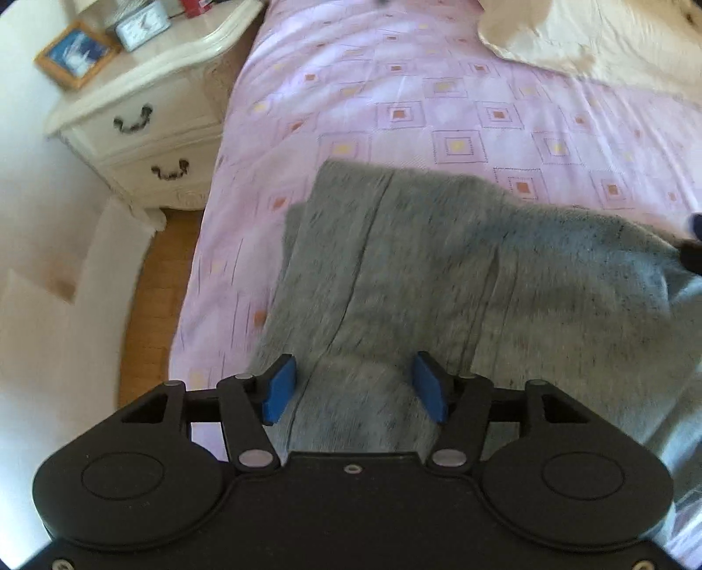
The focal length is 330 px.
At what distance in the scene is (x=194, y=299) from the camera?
0.691 ft

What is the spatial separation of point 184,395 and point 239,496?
0.04m

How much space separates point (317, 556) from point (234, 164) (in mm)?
263

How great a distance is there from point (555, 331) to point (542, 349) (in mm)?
11

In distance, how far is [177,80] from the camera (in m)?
0.44

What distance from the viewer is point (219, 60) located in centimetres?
41.7

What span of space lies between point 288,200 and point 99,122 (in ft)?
2.22

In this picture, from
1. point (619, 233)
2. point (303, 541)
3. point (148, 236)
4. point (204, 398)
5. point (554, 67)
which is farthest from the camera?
point (148, 236)

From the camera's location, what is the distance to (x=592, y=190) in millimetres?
180

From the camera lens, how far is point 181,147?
610 millimetres

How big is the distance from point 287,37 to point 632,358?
0.46 meters

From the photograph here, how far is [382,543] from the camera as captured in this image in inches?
1.56

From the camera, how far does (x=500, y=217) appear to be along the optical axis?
0.518 ft

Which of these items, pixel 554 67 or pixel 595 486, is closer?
pixel 595 486

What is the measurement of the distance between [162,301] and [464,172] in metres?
0.91

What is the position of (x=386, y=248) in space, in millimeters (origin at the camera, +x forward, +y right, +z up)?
(165, 16, 21)

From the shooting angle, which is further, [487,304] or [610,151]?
[610,151]

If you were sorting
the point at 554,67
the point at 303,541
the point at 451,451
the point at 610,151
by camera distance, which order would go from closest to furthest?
the point at 303,541
the point at 451,451
the point at 610,151
the point at 554,67

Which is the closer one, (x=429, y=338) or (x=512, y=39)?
(x=429, y=338)

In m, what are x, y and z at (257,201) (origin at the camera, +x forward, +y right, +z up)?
(0.216, -0.068, 0.062)

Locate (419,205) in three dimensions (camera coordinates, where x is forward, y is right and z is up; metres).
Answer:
(0.169, 0.035, 0.045)

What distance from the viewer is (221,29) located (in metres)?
0.38

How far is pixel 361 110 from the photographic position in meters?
0.23
